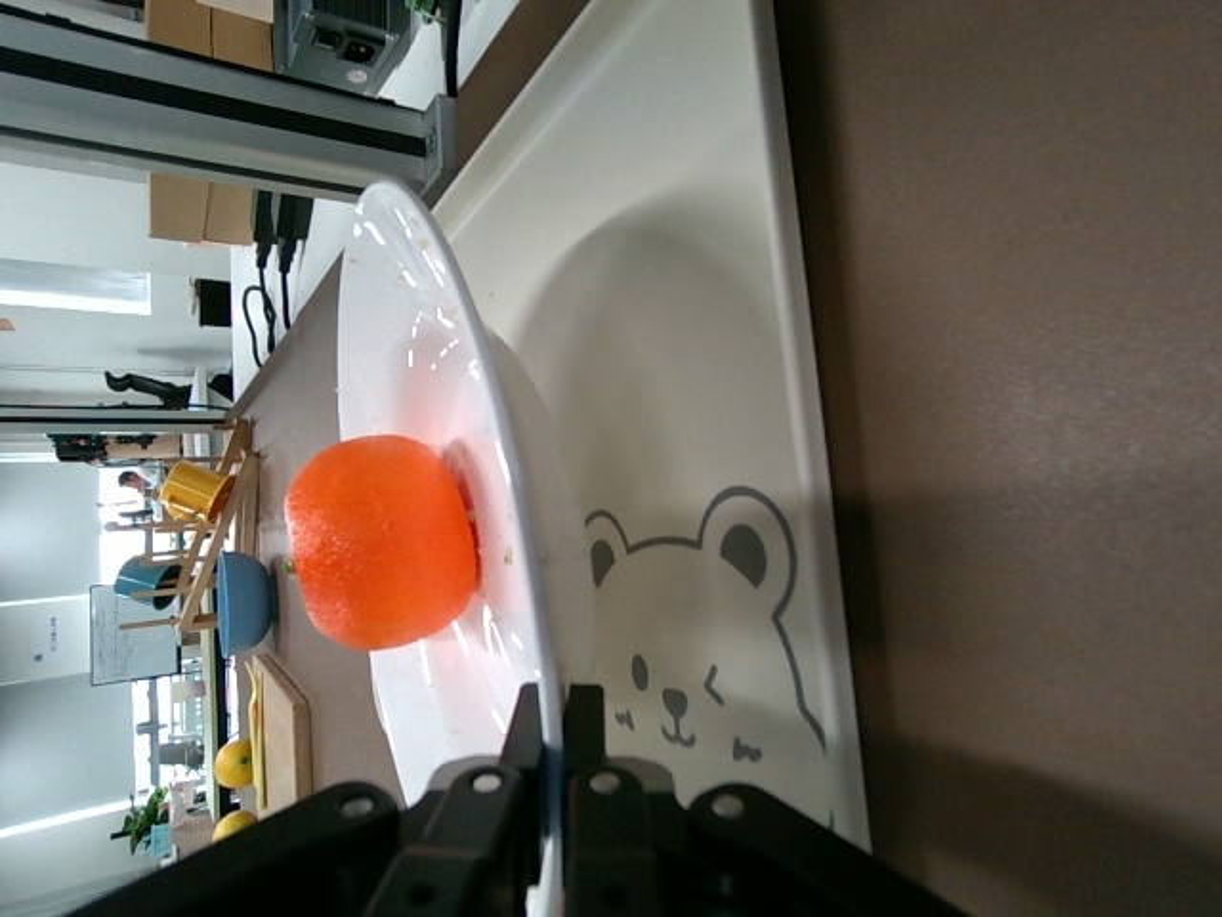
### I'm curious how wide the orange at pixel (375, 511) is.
About 5.6 cm.

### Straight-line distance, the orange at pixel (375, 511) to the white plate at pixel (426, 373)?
About 5.0 cm.

